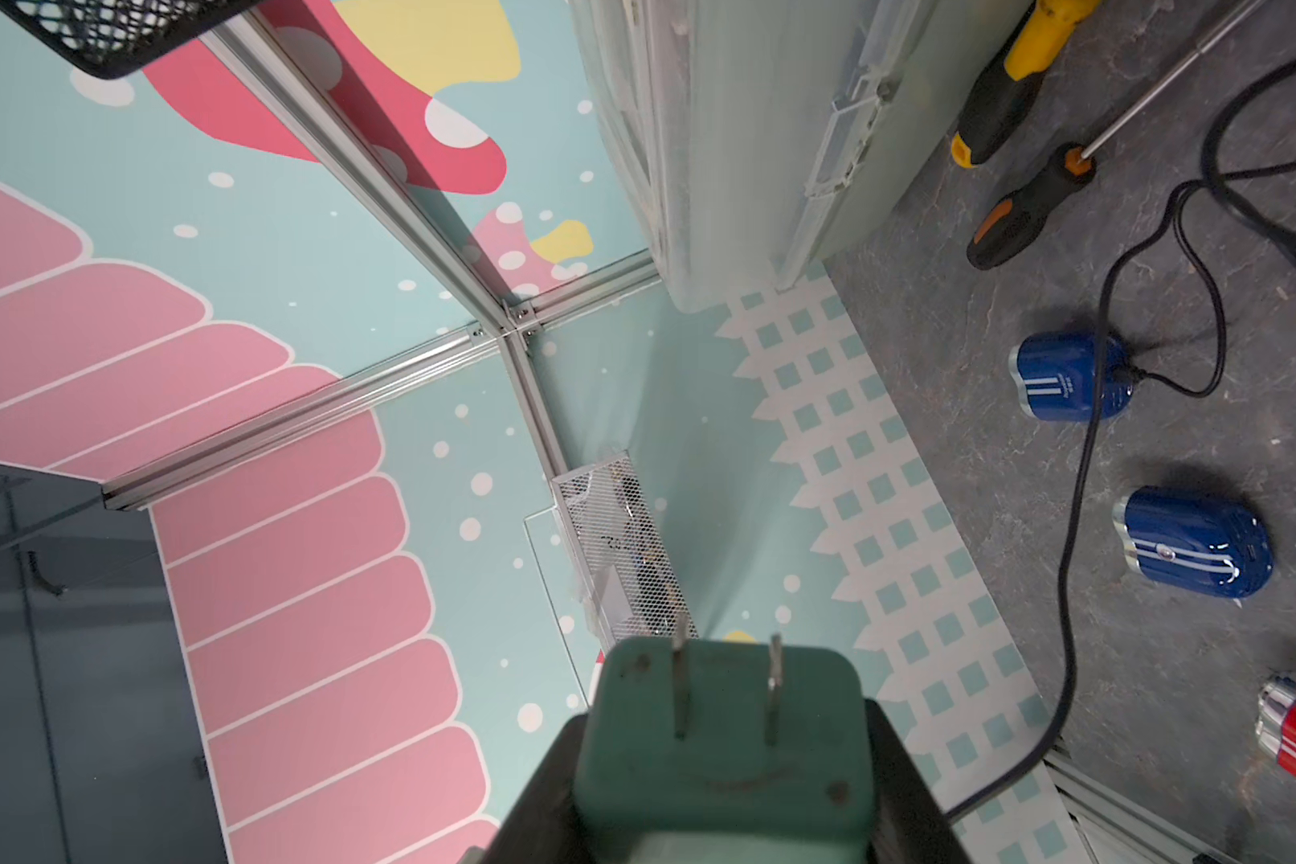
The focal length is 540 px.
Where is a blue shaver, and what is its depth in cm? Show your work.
Location: (1197, 543)
Opposite edges: (1181, 587), (1203, 494)
Size in pixels = √((1203 − 1181)² + (587 − 494)²) = 96 px
Physical size ≈ 5.2 cm
Distance = focal length × physical size / size in pixels = 540 × 5.2 / 96 = 29.2 cm
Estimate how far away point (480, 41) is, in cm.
41.7
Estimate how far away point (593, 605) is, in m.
0.525
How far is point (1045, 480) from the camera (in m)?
0.445
